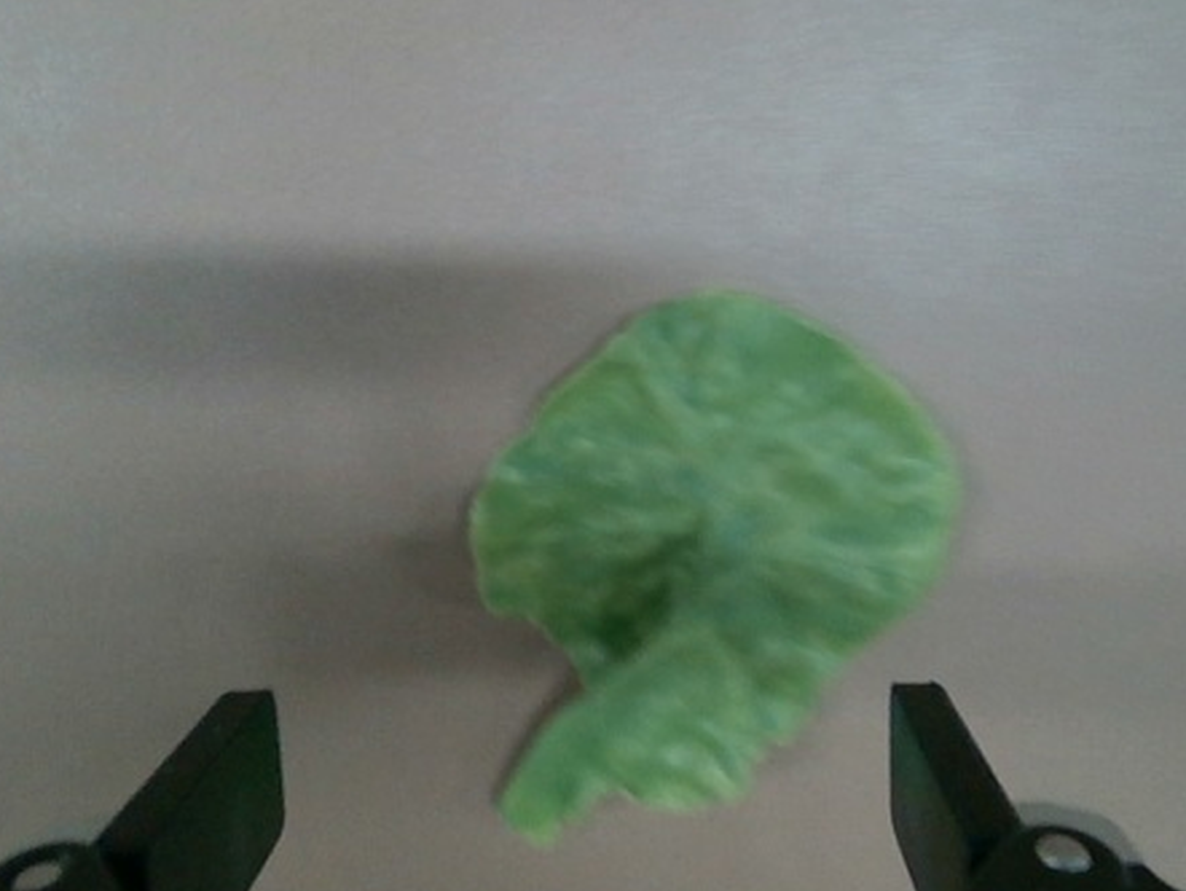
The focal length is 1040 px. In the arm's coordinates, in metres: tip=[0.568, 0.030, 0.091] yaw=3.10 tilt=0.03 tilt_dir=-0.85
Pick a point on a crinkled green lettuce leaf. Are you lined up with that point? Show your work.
Crinkled green lettuce leaf: at (723, 505)
Spot straight below the gripper: (613, 538)
Gap right in the image ≈ 0.026 m
Gap up in the image ≈ 0.008 m
Image right, in the arm's axes = (cos(yaw), sin(yaw)) = (cos(3.10), sin(3.10)) = (-0.999, 0.042)
Image up, in the arm's axes = (-sin(yaw), cos(yaw)) = (-0.042, -0.999)
Move = gap right · image right + gap up · image up = 0.026 · (-0.999, 0.042) + 0.008 · (-0.042, -0.999) = (-0.026, -0.007) m
Goal = tip + move = (0.568, 0.030) + (-0.026, -0.007) = (0.542, 0.023) m
Distance to move = √((-0.026)² + (-0.007)²) = 0.027 m
Lined up (within 0.02 m)? 0.027 ≥ 0.02, so no
